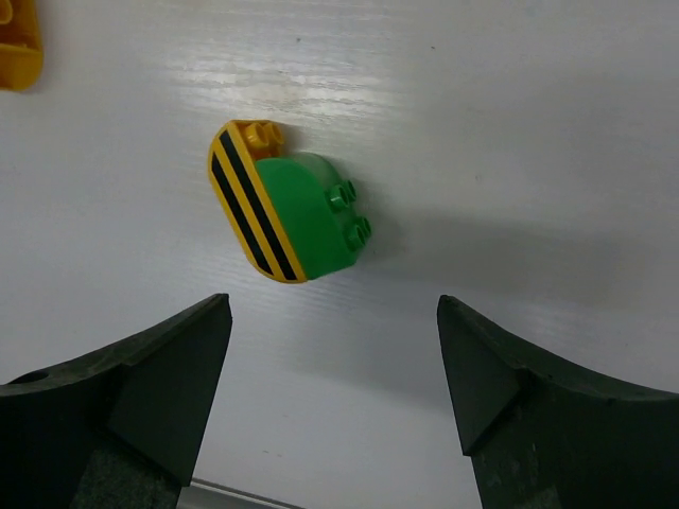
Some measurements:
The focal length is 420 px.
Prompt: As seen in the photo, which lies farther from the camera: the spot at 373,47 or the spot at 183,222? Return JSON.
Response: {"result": "spot at 183,222"}

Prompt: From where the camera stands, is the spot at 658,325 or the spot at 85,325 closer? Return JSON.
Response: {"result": "spot at 658,325"}

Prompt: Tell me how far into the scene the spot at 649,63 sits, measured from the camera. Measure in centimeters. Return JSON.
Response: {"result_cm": 14.0}

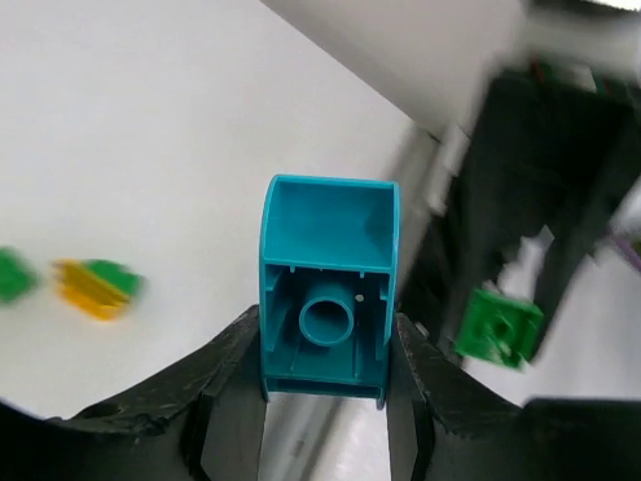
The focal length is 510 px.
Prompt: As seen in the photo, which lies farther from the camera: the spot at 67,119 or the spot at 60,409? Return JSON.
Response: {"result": "spot at 67,119"}

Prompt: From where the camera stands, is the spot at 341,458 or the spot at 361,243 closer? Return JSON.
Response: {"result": "spot at 361,243"}

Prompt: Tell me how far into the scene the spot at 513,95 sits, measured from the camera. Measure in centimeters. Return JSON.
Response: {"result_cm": 21.3}

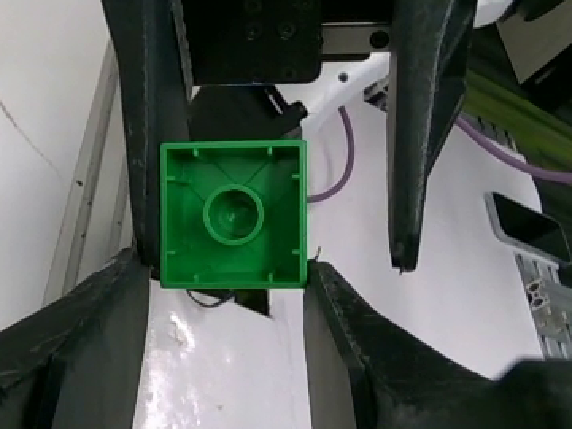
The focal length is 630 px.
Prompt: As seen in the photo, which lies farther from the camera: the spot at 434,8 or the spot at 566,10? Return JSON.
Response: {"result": "spot at 566,10"}

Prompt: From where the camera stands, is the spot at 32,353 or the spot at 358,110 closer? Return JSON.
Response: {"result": "spot at 32,353"}

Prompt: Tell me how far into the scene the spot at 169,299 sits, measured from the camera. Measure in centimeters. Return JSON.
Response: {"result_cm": 49.4}

